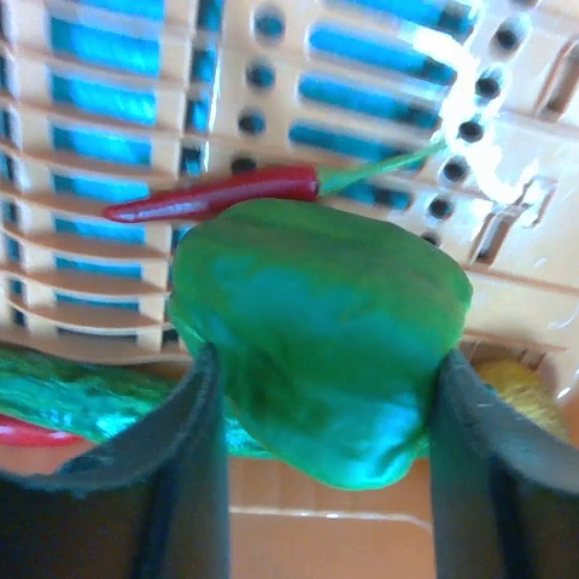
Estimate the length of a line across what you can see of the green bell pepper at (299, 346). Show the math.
Physical size ≈ 7.1 cm
Opposite edges: (265, 446), (347, 213)
Size in the image = sqrt((347 - 265)^2 + (446 - 213)^2) = 247 px
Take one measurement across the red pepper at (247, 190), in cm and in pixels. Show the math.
Physical size ≈ 11.5 cm
Opposite edges: (104, 215), (419, 161)
Size in the image = sqrt((419 - 104)^2 + (215 - 161)^2) = 320 px
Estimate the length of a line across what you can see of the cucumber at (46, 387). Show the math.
Physical size ≈ 2.5 cm
Opposite edges: (40, 424), (52, 357)
Size in the image = sqrt((52 - 40)^2 + (424 - 357)^2) = 68 px
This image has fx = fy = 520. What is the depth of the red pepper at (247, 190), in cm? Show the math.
Distance = focal length * physical size / size in the image = 520 * 11.5 / 320 = 18.7 cm
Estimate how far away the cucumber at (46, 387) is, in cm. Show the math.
Distance = focal length * physical size / size in the image = 520 * 2.5 / 68 = 19.1 cm
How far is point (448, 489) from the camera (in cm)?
10.4
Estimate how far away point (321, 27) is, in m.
0.164
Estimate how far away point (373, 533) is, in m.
0.235
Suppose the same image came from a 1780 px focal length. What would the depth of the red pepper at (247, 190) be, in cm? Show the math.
Distance = focal length * physical size / size in the image = 1780 * 11.5 / 320 = 64.0 cm
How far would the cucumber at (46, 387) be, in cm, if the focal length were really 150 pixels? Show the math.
Distance = focal length * physical size / size in the image = 150 * 2.5 / 68 = 5.5 cm
